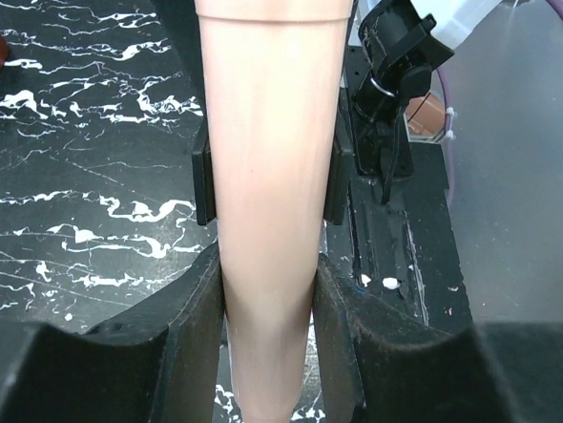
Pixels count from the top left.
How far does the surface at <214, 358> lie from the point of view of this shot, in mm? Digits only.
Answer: 117
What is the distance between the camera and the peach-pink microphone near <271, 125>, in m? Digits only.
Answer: 0.095
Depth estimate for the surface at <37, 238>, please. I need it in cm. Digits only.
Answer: 36.7
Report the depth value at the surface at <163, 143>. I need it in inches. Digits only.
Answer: 16.8
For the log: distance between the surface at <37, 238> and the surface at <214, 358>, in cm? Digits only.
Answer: 33.6
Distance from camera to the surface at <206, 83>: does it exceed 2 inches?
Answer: Yes
